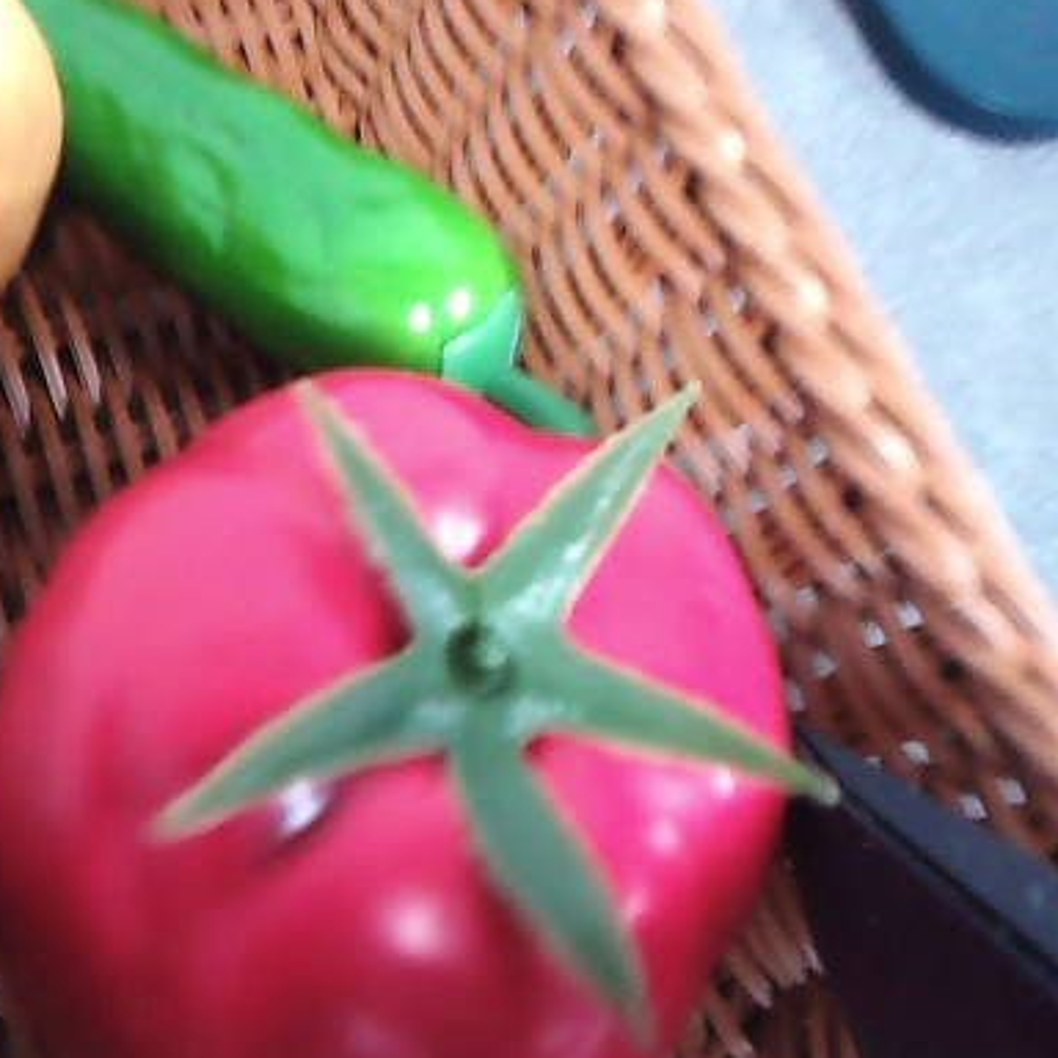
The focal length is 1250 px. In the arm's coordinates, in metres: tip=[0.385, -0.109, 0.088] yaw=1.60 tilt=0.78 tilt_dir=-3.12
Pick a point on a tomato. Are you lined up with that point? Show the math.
Tomato: pixel (373, 772)
Where the gripper would land if lowered straight down: (386, 770)
Error right in the picture ≈ -0.001 m
Error up in the picture ≈ -0.005 m
Picture right, in the arm's axes = (cos(yaw), sin(yaw)) = (cos(1.60), sin(1.60)) = (-0.029, 1.000)
Picture up, in the arm's axes = (-sin(yaw), cos(yaw)) = (-1.000, -0.029)
Move = error right × picture right + error up × picture up = -0.001 × (-0.029, 1.000) + (-0.005) × (-1.000, -0.029) = (0.005, -0.001) m
Goal = tip + move = (0.385, -0.109) + (0.005, -0.001) = (0.390, -0.110) m
Distance to move = √(0.005² + (-0.001)²) = 0.005 m
Lined up (within 0.02 m)? 0.005 < 0.02, so yes
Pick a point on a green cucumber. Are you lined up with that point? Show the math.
Green cucumber: pixel (219, 183)
Where the gripper would land if lowered straight down: (386, 770)
Error right in the picture ≈ -0.023 m
Error up in the picture ≈ 0.085 m
Picture right, in the arm's axes = (cos(yaw), sin(yaw)) = (cos(1.60), sin(1.60)) = (-0.029, 1.000)
Picture up, in the arm's axes = (-sin(yaw), cos(yaw)) = (-1.000, -0.029)
Move = error right × picture right + error up × picture up = -0.023 × (-0.029, 1.000) + 0.085 × (-1.000, -0.029) = (-0.084, -0.025) m
Goal = tip + move = (0.385, -0.109) + (-0.084, -0.025) = (0.301, -0.134) m
Distance to move = √((-0.084)² + (-0.025)²) = 0.088 m
Lined up (within 0.02 m)? 0.088 ≥ 0.02, so no
